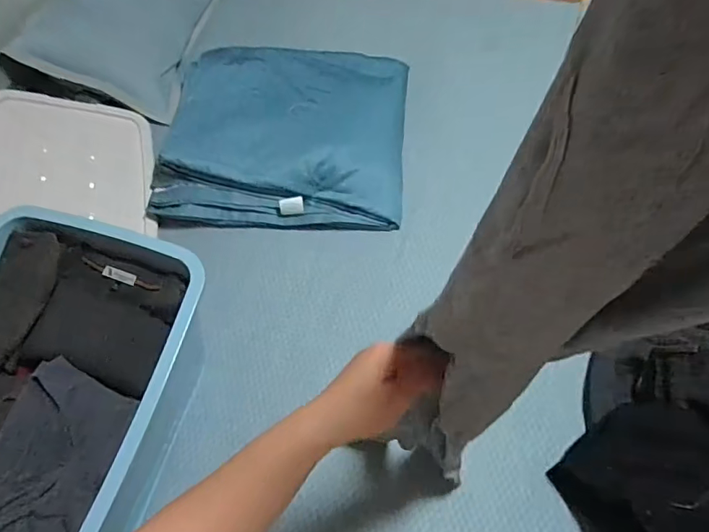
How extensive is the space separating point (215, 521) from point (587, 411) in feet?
2.748

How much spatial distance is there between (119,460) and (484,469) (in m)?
0.623

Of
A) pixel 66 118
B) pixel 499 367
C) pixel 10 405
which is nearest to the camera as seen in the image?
pixel 499 367

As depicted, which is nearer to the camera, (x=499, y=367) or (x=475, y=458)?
(x=499, y=367)

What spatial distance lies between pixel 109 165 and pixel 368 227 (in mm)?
614

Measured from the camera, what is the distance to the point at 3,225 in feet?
2.362

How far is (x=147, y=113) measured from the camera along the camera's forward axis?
119.2 centimetres

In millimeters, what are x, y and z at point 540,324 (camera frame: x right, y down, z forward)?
(95, 32, 282)

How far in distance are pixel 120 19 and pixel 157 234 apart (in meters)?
0.715

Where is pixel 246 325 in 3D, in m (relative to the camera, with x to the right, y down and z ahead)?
(-0.230, 0.125, 0.992)

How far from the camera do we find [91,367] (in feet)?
2.152

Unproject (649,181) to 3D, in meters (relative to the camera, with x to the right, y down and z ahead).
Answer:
(0.099, -0.028, 0.196)

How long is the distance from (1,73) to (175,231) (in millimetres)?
620

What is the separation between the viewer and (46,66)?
1.123m

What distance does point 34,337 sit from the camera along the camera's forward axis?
67.7cm

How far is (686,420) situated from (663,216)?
85.1 centimetres

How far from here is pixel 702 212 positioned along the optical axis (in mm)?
202

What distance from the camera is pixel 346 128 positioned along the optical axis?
110.8cm

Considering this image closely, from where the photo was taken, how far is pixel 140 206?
3.551ft

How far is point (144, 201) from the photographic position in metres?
1.095

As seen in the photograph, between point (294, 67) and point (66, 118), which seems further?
point (294, 67)

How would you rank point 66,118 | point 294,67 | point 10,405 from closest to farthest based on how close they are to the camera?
point 10,405, point 66,118, point 294,67

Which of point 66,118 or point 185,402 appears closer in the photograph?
point 185,402
